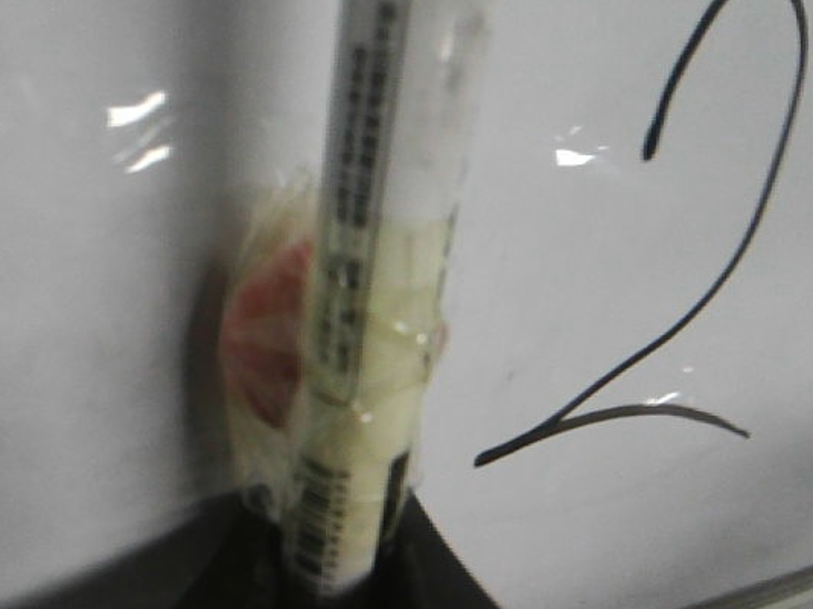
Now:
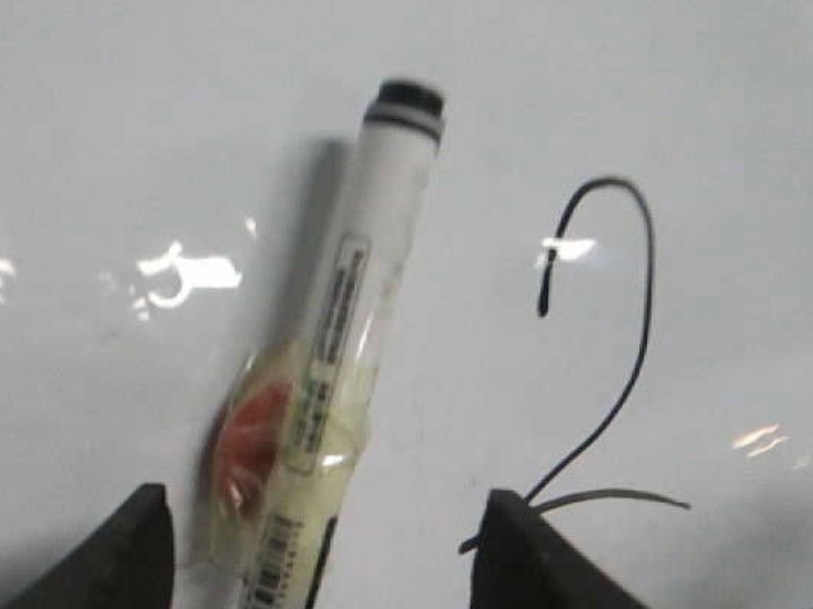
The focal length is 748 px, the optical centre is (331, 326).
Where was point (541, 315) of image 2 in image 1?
[644, 161]
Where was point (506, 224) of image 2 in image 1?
[629, 8]
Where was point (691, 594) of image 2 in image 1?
[723, 534]
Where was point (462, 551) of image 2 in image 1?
[477, 463]
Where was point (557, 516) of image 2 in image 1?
[597, 432]
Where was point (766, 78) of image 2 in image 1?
out of view
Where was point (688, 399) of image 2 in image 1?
[784, 304]
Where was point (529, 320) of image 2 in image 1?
[626, 163]
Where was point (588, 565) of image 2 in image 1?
on the gripper
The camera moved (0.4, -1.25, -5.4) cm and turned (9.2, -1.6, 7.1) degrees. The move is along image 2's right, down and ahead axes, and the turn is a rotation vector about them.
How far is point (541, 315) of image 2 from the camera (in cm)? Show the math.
Same point in image 1: (644, 161)
Lens distortion: small
With the camera's turn undone = (644, 161) rotated by (-9.2, 1.6, -7.1) degrees = (645, 244)
Parallax in x = 645 - 541 = 104 px
Pixels from centre = 645 - 331 = 314 px
Depth = (focal length · move right - pixels from centre · move ahead) / parallax = (748 · 0.4 - 314 · (-5.4)) / 104 = (299.2 - (-1695.6)) / 104 = 1994.8 / 104 = 19.2 cm
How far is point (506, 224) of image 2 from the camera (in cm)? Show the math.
Same point in image 1: (629, 8)
Lens distortion: small
With the camera's turn undone = (629, 8) rotated by (-9.2, 1.6, -7.1) degrees = (603, 106)
Parallax in y = 106 - 224 = -118 px
Pixels from centre = 106 - 326 = -220 px
Depth = (focal length · move down - pixels from centre · move ahead) / parallax = (748 · (-1.25) - (-220) · (-5.4)) / (-118) = (-935 - 1188) / (-118) = -2123 / (-118) = 18.0 cm
